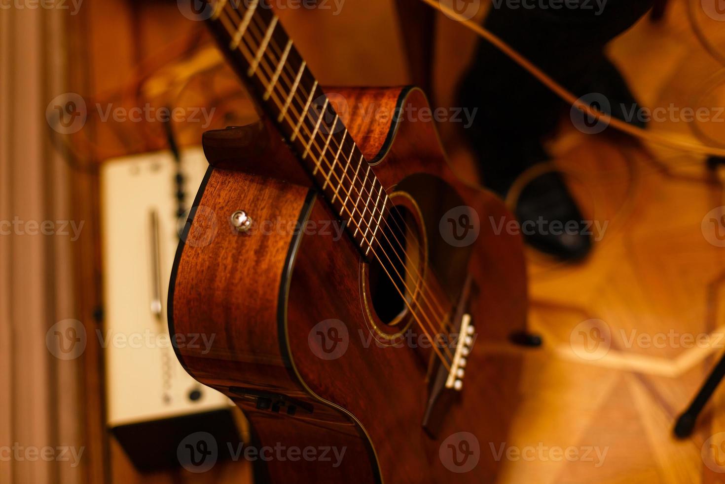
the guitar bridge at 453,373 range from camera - 26.0 inches
